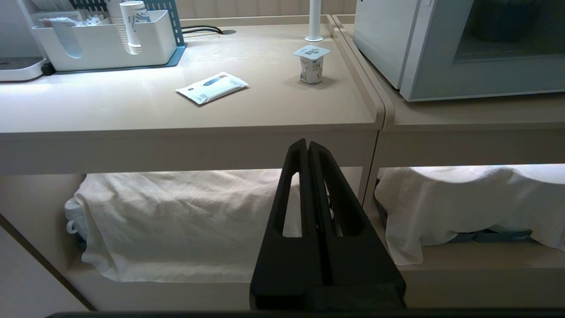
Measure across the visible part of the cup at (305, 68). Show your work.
Actual size ≈ 7.5 cm
Endpoints: (302, 81), (313, 45)
Apparent size = sqrt((313 - 302)^2 + (81 - 45)^2) = 38 px
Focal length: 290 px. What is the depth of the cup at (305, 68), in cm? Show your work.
Depth = focal length * actual size / apparent size = 290 * 7.5 / 38 = 57.2 cm
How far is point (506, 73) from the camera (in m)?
0.503
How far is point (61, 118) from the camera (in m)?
0.533
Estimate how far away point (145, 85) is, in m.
0.639
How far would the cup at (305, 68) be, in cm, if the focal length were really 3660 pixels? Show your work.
Depth = focal length * actual size / apparent size = 3660 * 7.5 / 38 = 722.4 cm
